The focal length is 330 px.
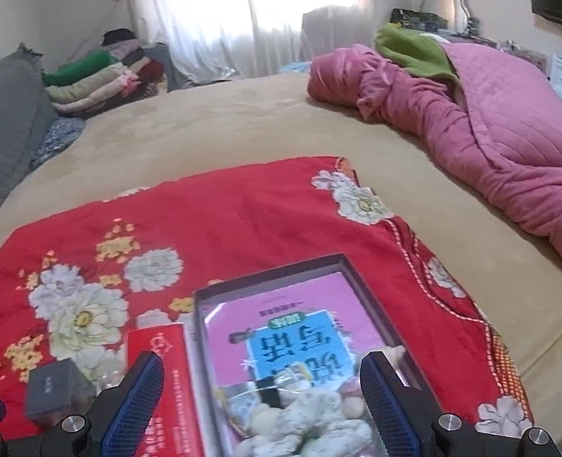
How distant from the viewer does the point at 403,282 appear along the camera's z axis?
45.3cm

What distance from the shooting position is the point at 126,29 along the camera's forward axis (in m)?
2.185

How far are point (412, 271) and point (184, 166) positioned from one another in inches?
25.17

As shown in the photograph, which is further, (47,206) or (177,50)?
(177,50)

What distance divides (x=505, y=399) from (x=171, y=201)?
2.255 ft

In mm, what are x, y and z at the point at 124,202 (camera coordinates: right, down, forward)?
(-354, -67, 693)

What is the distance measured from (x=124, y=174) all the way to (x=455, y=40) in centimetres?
265.6

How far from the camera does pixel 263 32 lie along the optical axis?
97.27 inches

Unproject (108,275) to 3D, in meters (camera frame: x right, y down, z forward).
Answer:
(-0.310, 0.078, 0.530)

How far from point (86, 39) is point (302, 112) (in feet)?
7.070

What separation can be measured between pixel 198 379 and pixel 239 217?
1.199 ft

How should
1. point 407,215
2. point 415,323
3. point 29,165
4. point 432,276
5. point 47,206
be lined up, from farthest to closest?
point 29,165, point 47,206, point 407,215, point 432,276, point 415,323

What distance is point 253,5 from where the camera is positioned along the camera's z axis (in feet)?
7.568

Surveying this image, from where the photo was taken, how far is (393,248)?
50.0cm

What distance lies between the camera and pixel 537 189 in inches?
19.38

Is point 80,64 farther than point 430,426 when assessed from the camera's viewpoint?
Yes

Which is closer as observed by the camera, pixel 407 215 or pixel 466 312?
pixel 466 312

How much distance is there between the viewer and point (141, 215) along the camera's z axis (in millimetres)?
652

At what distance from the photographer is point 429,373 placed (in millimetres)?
325

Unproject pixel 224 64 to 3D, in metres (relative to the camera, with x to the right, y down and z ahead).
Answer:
(-0.454, -1.396, 2.518)

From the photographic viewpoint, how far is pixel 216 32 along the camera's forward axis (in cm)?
235.2

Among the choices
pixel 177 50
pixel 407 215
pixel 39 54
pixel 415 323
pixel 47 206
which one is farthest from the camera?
pixel 177 50

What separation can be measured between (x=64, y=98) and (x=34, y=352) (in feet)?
5.702
